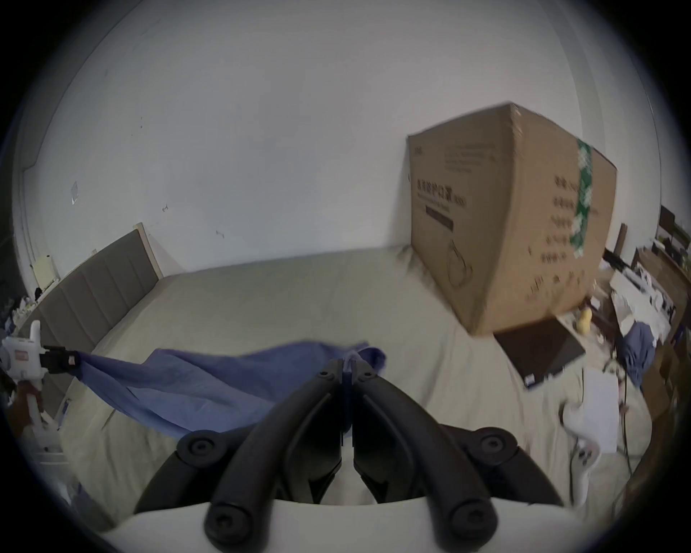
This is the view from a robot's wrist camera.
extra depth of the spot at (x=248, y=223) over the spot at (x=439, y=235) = 29 cm
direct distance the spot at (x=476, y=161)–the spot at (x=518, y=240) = 18 cm
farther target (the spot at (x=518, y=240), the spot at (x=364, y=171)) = the spot at (x=364, y=171)
